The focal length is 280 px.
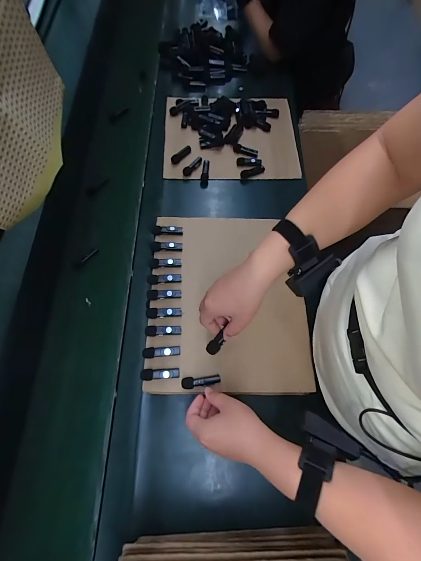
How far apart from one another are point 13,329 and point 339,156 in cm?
99.8

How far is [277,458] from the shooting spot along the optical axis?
0.33 metres

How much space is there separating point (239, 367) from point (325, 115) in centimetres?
79.9

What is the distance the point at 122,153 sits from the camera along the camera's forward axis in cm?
75.9

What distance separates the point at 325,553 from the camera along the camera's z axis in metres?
0.37

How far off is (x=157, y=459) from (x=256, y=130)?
801 mm

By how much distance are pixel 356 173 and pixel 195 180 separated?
1.450 ft

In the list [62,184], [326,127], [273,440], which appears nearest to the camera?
[273,440]

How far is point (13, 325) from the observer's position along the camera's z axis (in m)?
0.54

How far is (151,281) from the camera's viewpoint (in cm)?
54.0

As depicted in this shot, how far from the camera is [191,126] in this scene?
0.77m

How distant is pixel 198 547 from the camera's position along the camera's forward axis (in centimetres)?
38.4

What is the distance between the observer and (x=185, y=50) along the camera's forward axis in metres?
0.85

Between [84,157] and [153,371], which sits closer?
[153,371]

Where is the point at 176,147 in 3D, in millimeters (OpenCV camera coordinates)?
(-89, -342, 724)

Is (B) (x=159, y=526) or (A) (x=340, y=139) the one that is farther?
(A) (x=340, y=139)

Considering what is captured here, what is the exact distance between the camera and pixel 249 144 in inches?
30.67

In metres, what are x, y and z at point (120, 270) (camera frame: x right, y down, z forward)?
(-0.198, -0.021, 0.619)

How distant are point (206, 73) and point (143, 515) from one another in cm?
107.6

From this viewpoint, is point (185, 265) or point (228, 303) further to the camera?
point (185, 265)

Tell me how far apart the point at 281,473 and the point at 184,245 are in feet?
1.34

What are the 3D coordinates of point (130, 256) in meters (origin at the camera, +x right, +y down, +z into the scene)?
(-0.179, -0.054, 0.631)

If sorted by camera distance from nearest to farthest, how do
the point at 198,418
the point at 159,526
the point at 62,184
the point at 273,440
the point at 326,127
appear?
the point at 273,440 → the point at 198,418 → the point at 159,526 → the point at 62,184 → the point at 326,127
